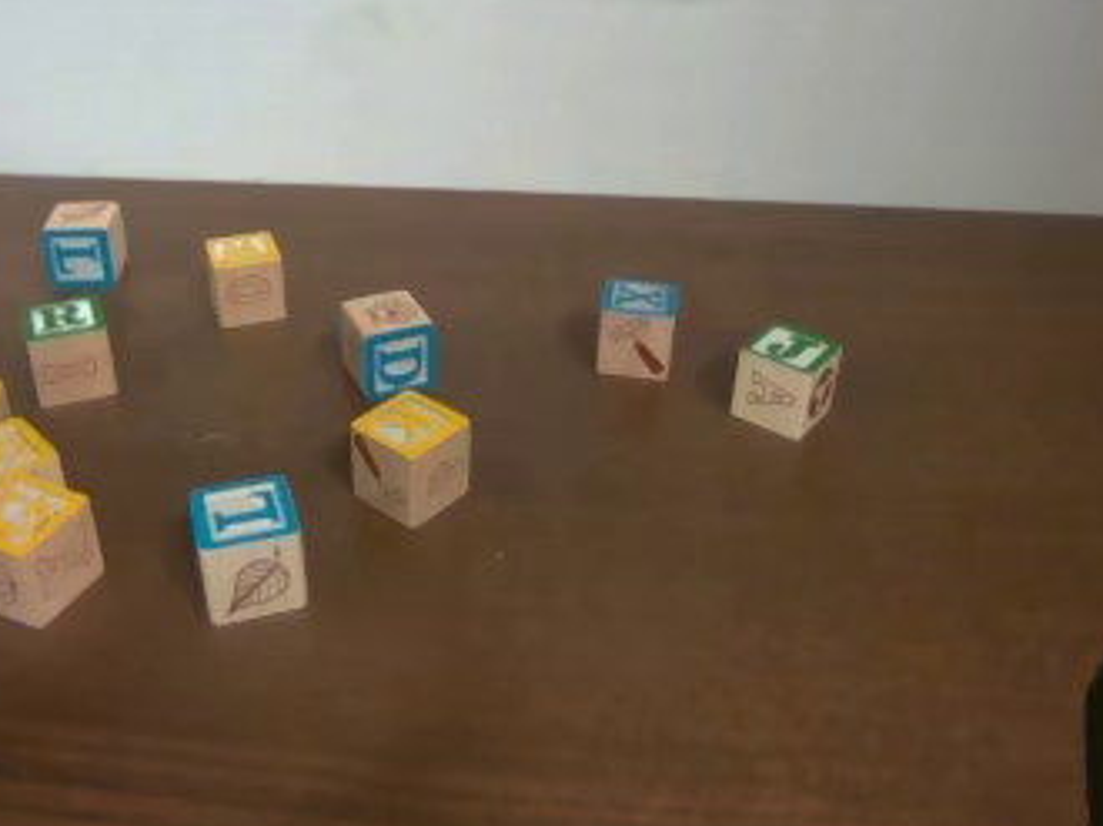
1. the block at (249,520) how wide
My estimate is 1.1in.
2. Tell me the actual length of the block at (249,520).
Maybe 1.6in.
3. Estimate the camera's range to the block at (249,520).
Roughly 12.9in from the viewpoint.
